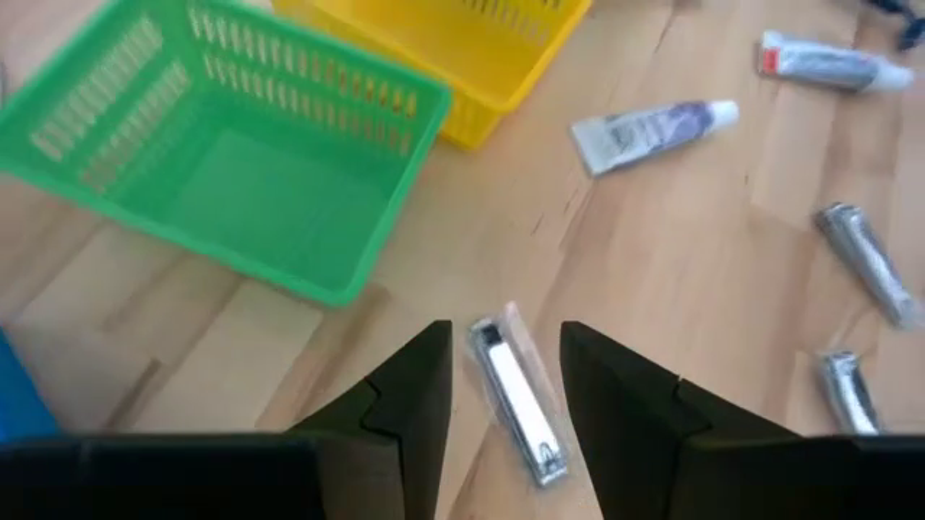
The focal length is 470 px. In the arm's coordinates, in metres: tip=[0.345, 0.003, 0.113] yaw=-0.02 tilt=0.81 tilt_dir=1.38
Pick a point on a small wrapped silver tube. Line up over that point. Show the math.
Small wrapped silver tube: at (518, 400)
Spot straight below the gripper: (443, 414)
Gap right in the image ≈ 0.033 m
Gap up in the image ≈ 0.006 m
Image right, in the arm's axes = (cos(yaw), sin(yaw)) = (cos(-0.02), sin(-0.02)) = (1.000, -0.020)
Image up, in the arm's axes = (-sin(yaw), cos(yaw)) = (0.020, 1.000)
Move = gap right * image right + gap up * image up = 0.033 * (1.000, -0.020) + 0.006 * (0.020, 1.000) = (0.033, 0.005) m
New position = tip + move = (0.345, 0.003) + (0.033, 0.005) = (0.378, 0.008) m
Distance to move = sqrt(0.033^2 + 0.005^2) = 0.033 m
Already lined up (within 0.02 m)? 0.033 >= 0.02, so no
